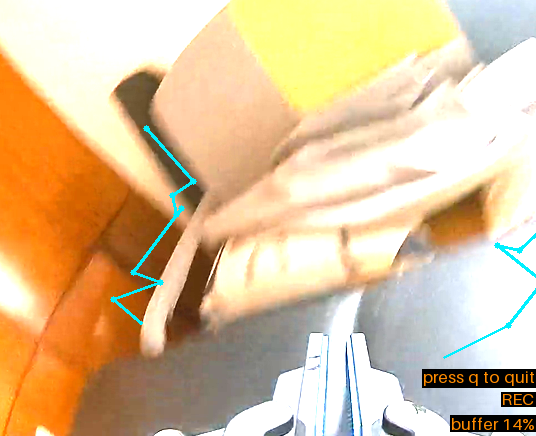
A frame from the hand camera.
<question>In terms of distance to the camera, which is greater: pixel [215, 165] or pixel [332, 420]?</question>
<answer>pixel [215, 165]</answer>
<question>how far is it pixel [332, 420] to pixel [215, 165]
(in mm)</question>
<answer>775</answer>
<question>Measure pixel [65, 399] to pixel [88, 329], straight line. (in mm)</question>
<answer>248</answer>
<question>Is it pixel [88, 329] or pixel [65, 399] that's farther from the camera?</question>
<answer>pixel [88, 329]</answer>
